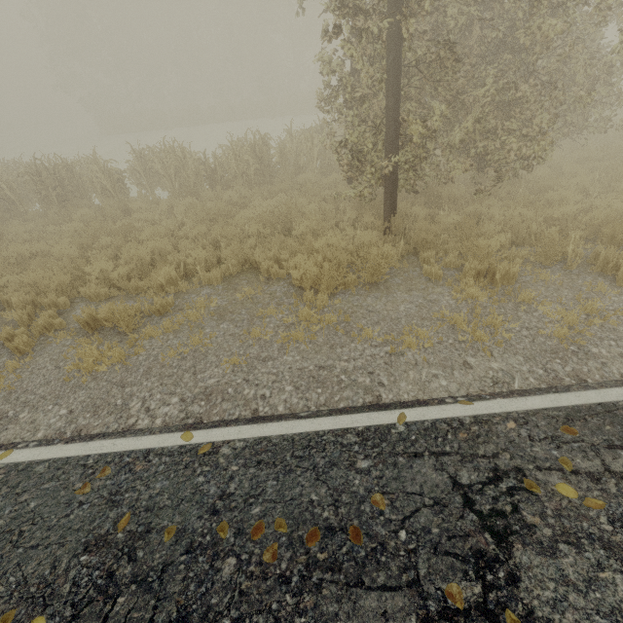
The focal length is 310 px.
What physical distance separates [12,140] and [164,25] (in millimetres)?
31435

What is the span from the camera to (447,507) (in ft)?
8.59

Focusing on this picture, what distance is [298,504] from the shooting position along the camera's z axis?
276 cm

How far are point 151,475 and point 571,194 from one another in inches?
387

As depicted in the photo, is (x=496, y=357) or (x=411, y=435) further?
(x=496, y=357)

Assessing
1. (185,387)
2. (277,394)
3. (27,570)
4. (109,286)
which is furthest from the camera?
(109,286)

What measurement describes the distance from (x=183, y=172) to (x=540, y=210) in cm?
1031

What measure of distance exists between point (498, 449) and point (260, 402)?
2.60m

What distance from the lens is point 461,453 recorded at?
2986 millimetres

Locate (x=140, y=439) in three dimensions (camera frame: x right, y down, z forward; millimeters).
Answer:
(-1928, 1445, 3516)

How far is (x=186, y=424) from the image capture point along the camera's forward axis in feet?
12.2

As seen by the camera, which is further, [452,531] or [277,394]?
[277,394]

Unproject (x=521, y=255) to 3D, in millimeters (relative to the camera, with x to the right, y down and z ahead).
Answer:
(3851, -1028, 5719)

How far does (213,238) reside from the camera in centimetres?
782

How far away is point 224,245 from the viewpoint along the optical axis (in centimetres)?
751

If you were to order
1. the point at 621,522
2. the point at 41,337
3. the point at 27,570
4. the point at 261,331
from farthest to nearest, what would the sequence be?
the point at 41,337 → the point at 261,331 → the point at 27,570 → the point at 621,522

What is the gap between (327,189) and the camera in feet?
32.7

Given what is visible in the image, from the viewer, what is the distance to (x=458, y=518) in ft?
8.36

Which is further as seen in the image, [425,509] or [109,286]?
[109,286]

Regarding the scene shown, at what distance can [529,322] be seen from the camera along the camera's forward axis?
4527 millimetres
